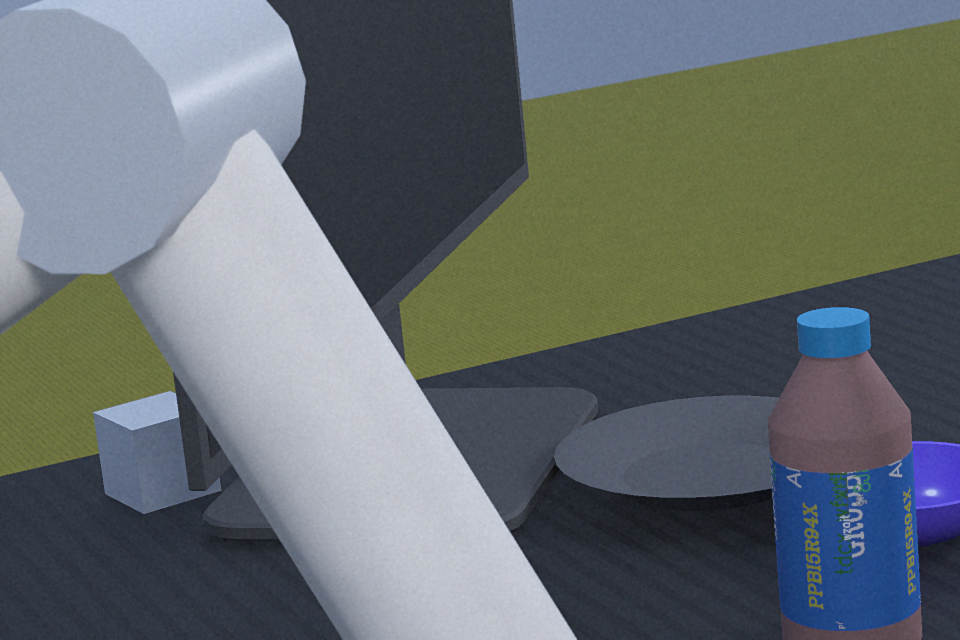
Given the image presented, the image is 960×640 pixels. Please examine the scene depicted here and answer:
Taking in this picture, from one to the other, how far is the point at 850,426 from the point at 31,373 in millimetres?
3444

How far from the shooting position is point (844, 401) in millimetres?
1030

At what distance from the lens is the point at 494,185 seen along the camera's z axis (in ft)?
4.943

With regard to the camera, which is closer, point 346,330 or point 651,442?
point 346,330

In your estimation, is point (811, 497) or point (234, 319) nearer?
point (234, 319)

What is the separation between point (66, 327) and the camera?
4617mm

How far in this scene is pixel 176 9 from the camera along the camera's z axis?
0.678 m

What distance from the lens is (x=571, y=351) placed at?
1.533 metres

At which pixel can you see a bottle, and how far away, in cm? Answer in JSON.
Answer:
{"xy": [843, 490], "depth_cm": 103.2}

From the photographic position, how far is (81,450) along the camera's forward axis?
12.779 ft

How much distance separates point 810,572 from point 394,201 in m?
0.367

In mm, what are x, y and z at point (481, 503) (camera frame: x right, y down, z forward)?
(0, 51, 701)

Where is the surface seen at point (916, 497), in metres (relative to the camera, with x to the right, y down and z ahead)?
(0.212, 0.086, 1.216)

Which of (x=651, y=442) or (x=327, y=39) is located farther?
(x=651, y=442)

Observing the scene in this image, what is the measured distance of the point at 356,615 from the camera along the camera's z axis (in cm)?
69.2

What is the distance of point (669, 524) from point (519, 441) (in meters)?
0.139

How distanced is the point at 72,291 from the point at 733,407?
364.7 centimetres

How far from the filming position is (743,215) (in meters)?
4.940
